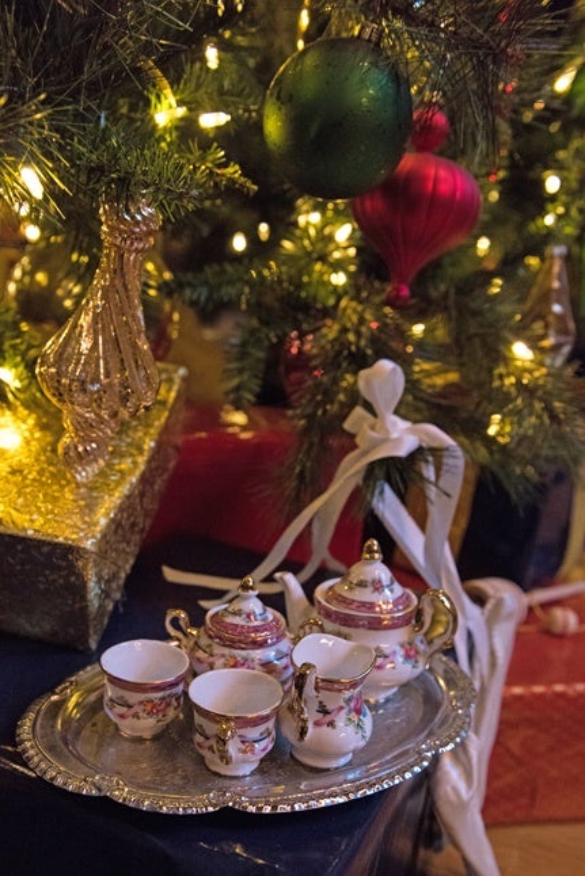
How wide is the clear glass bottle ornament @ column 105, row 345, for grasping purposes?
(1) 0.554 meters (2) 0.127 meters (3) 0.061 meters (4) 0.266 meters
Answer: 3
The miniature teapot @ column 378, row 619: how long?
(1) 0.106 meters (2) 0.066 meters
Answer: 1
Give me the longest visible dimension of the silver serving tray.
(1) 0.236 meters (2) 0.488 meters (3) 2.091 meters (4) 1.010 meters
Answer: 1
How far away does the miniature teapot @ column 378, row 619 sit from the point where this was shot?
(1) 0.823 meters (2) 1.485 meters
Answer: 1
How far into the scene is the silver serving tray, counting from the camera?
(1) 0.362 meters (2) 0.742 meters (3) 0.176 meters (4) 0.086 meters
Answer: 2
